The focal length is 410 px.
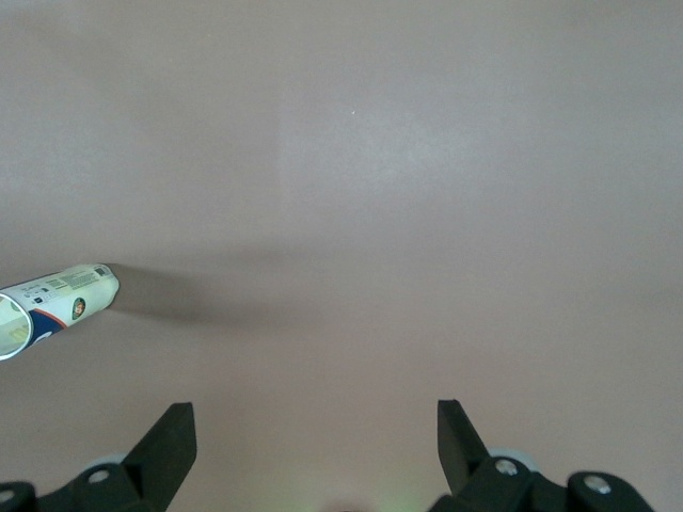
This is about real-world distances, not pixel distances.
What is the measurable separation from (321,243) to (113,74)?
1.278 ft

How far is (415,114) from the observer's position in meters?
0.619

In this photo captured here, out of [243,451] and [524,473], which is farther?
[243,451]

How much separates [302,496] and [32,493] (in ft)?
2.289

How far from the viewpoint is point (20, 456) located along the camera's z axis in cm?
67.0

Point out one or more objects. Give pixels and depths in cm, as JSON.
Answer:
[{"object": "can", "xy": [52, 306], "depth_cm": 46.3}]

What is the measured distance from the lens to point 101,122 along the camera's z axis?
60.1 centimetres

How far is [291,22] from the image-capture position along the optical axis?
1.942ft

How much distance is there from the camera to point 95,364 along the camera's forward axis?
0.653 metres

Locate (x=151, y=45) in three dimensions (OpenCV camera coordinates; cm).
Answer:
(-27.8, -30.6, 58.9)

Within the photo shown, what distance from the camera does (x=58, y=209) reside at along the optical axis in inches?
24.27

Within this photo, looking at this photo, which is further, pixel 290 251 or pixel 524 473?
pixel 290 251

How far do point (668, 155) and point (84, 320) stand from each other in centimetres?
95.2

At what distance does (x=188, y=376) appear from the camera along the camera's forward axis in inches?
26.07

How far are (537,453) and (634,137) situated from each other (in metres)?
0.546

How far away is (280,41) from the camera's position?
59.5cm

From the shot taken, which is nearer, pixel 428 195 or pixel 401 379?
pixel 428 195

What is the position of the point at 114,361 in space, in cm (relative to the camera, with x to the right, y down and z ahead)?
(-36.6, 16.5, 65.4)
